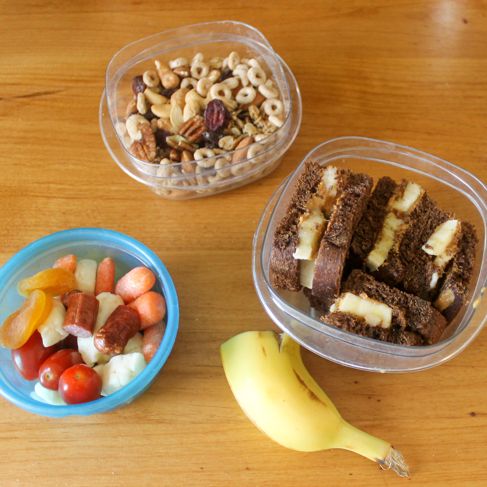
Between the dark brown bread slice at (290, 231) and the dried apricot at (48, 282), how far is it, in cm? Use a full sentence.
The vector from the dried apricot at (48, 282) to the dark brown bread slice at (290, 231) has a length of 13.9 cm.
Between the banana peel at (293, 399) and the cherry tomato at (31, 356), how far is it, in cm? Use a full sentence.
The vector from the cherry tomato at (31, 356) to the banana peel at (293, 399) has a length of 14.7 cm.
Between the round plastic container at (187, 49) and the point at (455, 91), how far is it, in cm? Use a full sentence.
The vector from the point at (455, 91) to the round plastic container at (187, 49) has a length of 19.9 cm.
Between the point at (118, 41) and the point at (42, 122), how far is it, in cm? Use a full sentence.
The vector from the point at (42, 122) to the point at (118, 41) has a length of 9.1 cm.
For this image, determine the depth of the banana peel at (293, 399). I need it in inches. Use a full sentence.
The estimated depth of the banana peel at (293, 399) from the camera is 14.1 in.
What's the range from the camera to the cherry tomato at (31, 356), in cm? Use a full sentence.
Looking through the camera, the cherry tomato at (31, 356) is about 35.8 cm away.
